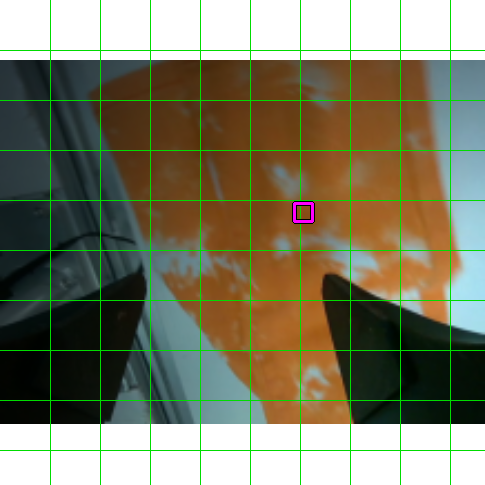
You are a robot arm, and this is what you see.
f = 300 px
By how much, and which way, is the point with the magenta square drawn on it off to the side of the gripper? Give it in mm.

49 mm right

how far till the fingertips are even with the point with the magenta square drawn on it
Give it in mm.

approx. 73 mm

